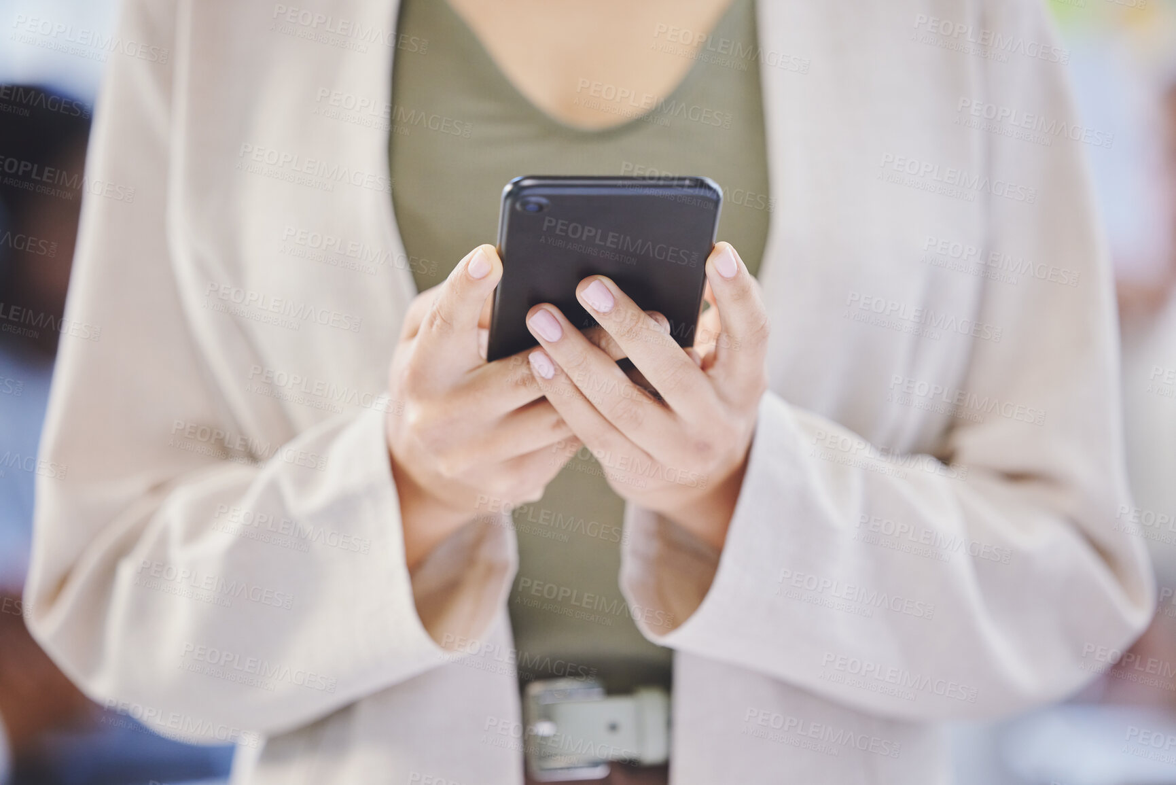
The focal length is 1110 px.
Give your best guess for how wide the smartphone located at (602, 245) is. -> 7.5 cm
